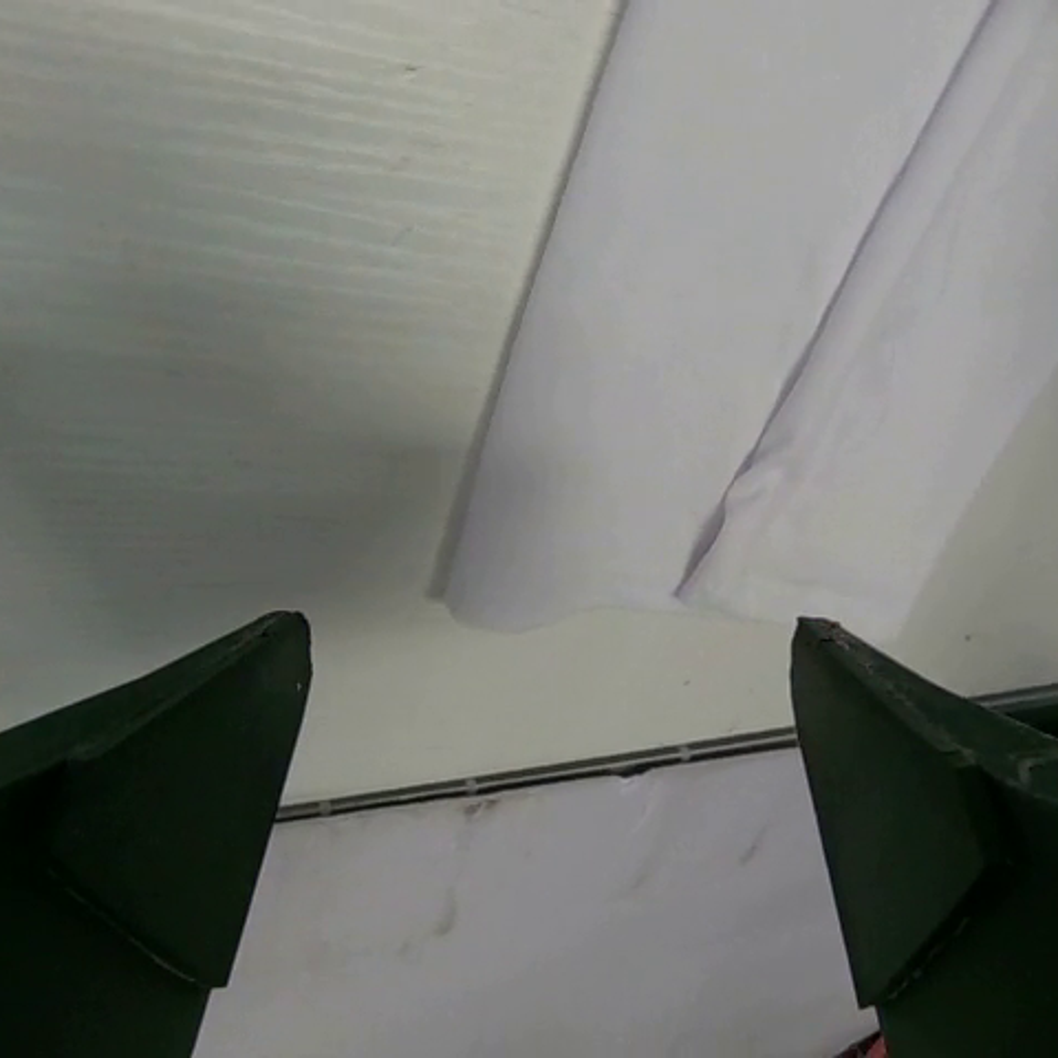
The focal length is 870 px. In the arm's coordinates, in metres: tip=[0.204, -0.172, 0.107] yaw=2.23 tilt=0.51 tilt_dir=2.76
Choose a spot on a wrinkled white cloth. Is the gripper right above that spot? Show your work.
Wrinkled white cloth: pixel (845, 221)
Going straight down, the gripper lands at: (393, 400)
Gap right in the picture ~ 0.134 m
Gap up in the picture ~ 0.029 m
Picture right, in the arm's axes = (cos(yaw), sin(yaw)) = (cos(2.23), sin(2.23)) = (-0.612, 0.790)
Picture up, in the arm's axes = (-sin(yaw), cos(yaw)) = (-0.790, -0.612)
Move = gap right * picture right + gap up * picture up = 0.134 * (-0.612, 0.790) + 0.029 * (-0.790, -0.612) = (-0.105, 0.088) m
New position = tip + move = (0.204, -0.172) + (-0.105, 0.088) = (0.099, -0.084) m
Length of the move = sqrt((-0.105)**2 + 0.088**2) = 0.137 m
Lined up (within 0.02 m)? 0.137 >= 0.02, so no
